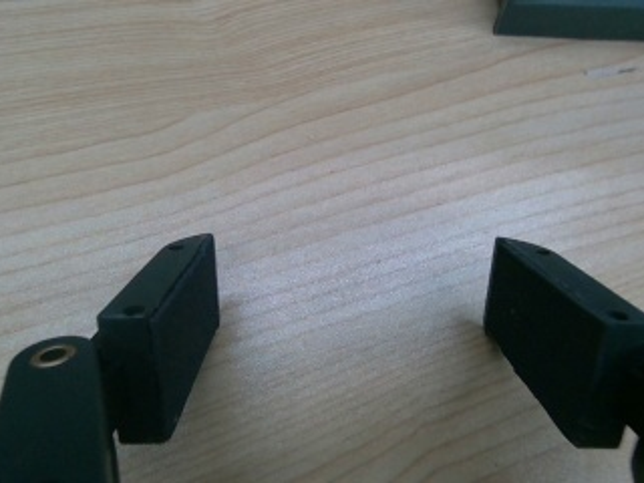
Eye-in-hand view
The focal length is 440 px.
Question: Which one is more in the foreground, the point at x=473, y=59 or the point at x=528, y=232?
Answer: Of the point at x=473, y=59 and the point at x=528, y=232, the shallower in depth is the point at x=528, y=232.

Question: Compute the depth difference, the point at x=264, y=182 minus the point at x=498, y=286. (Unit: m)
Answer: The depth of the point at x=264, y=182 exceeds that of the point at x=498, y=286 by 0.041 m.

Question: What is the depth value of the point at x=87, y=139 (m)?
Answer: The point at x=87, y=139 lies at roughly 0.138 m from the camera.

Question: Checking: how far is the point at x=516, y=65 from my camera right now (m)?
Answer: Relative to the camera, the point at x=516, y=65 sits at a depth of 0.164 m.

